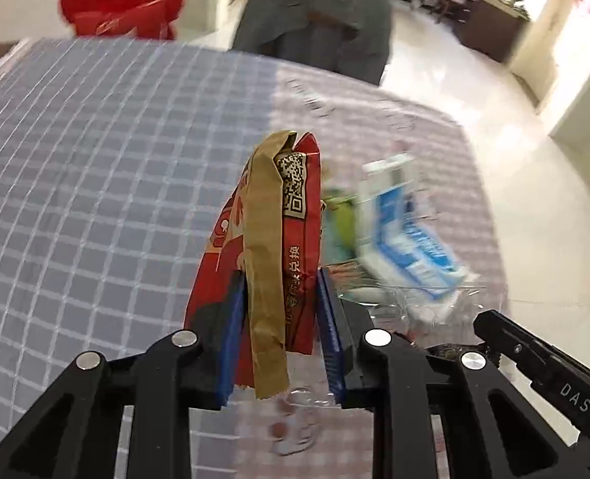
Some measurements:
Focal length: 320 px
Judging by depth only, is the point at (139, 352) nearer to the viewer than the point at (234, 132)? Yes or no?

yes

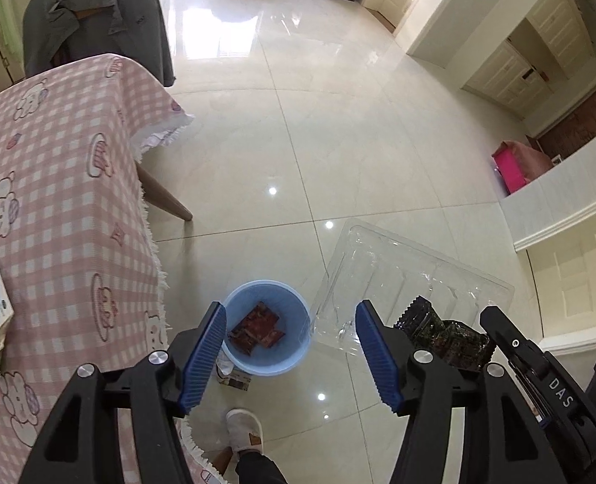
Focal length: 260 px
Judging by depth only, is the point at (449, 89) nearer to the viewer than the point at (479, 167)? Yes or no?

no

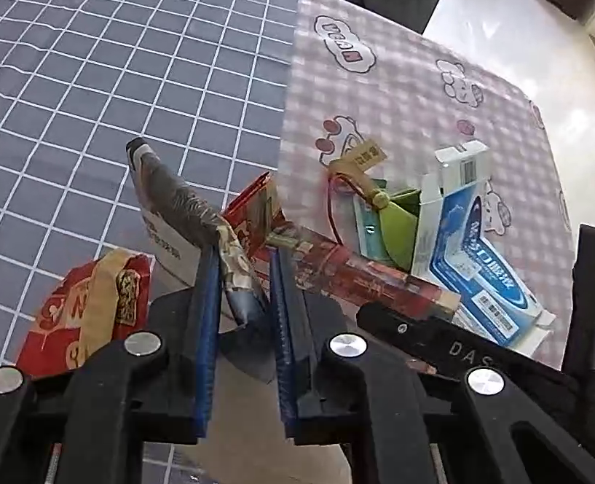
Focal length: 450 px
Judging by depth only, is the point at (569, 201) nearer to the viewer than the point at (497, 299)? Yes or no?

no

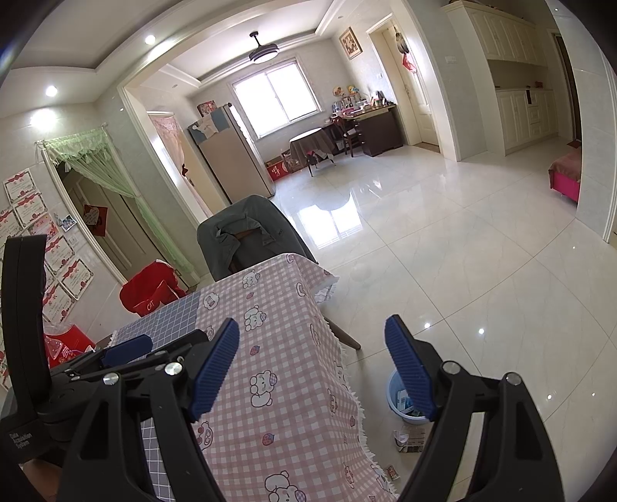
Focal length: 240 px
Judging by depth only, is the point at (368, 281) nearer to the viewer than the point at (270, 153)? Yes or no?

yes

